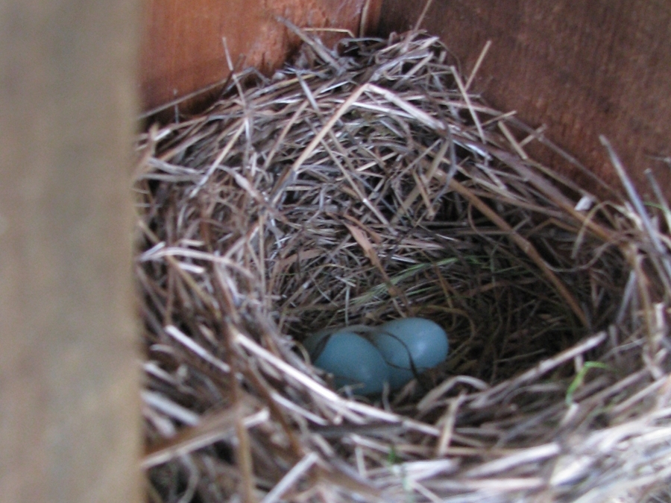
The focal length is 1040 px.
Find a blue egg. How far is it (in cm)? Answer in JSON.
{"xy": [349, 361], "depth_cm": 23.1}
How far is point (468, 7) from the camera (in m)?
0.266
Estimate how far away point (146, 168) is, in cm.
22.1
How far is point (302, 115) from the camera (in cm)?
25.5
